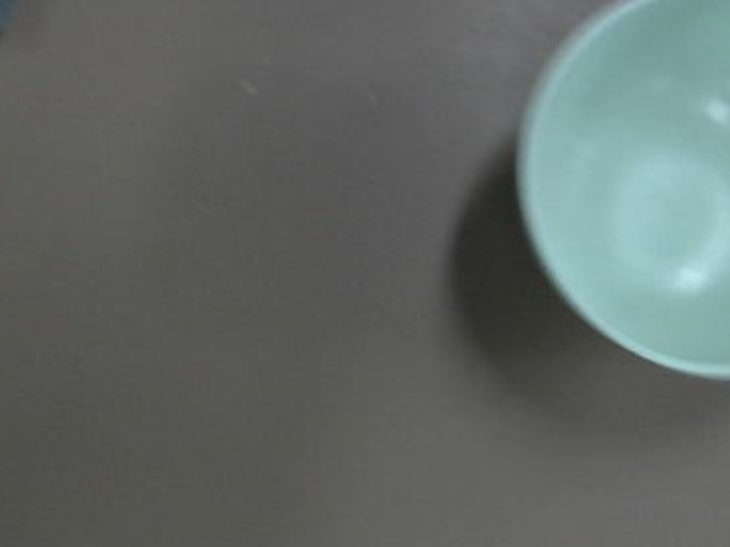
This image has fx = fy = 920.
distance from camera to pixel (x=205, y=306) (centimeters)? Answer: 34.0 centimeters.
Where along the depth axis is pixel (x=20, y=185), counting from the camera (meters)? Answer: 0.343 meters.
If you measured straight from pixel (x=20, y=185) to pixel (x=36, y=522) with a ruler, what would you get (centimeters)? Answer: 12.1 centimeters.
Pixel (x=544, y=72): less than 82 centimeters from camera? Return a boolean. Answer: True
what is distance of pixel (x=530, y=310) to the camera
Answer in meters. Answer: 0.343 meters.
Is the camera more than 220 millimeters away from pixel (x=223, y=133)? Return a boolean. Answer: True
